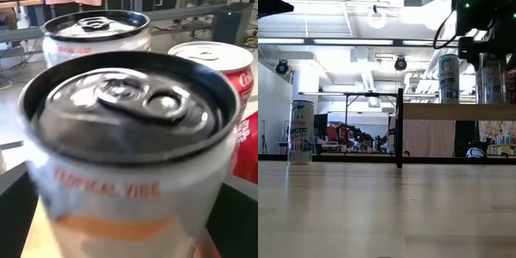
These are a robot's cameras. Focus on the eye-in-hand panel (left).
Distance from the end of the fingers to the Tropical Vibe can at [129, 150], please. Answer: About 5.0 cm.
